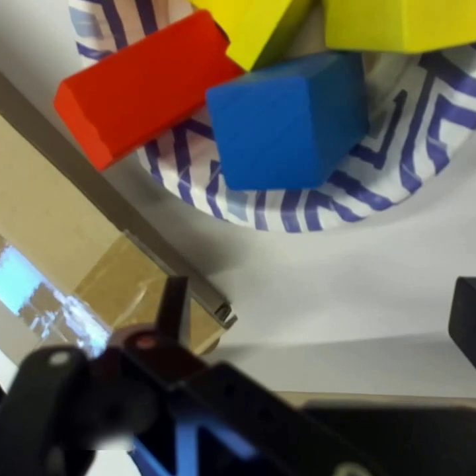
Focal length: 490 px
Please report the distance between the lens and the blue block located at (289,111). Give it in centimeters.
12 centimeters, roughly.
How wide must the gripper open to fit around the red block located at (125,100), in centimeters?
3 centimeters wide.
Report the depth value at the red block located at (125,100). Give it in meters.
That's 0.15 meters.
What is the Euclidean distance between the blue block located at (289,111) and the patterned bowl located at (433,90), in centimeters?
I'd say 5 centimeters.
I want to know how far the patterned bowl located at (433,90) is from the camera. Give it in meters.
The depth is 0.15 meters.
